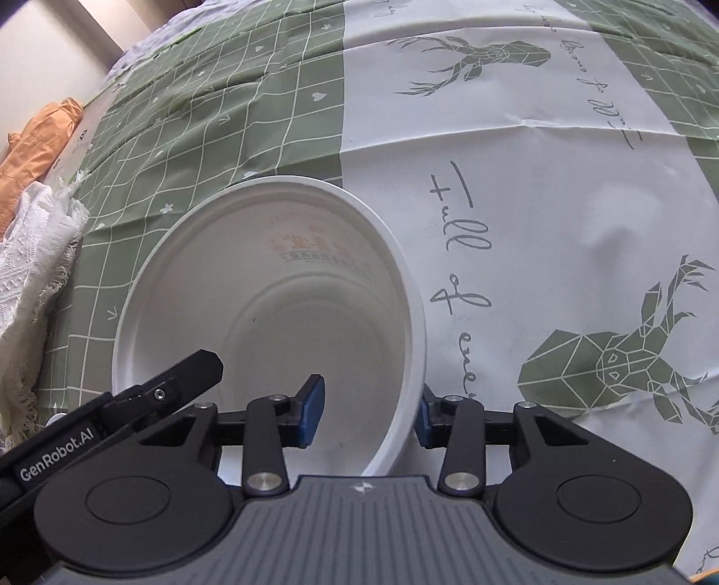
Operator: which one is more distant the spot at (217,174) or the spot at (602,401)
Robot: the spot at (217,174)
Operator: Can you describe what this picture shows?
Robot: A black gripper is held close to a white bowl resting on a green and white cloth printed with deer heads and handwriting-style lettering.
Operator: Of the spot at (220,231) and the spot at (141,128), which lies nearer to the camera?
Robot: the spot at (220,231)
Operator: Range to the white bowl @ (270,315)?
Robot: approx. 17.9cm
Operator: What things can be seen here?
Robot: A white bowl, a patterned green and white cloth, a crumpled orange item, some white lacy fabric and a black gripper.
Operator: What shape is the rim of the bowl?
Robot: The rim of the bowl is round.
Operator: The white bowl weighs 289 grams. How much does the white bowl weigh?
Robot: The white bowl weighs 289 grams.
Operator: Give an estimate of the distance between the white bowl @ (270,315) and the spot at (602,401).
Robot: approx. 18.9cm
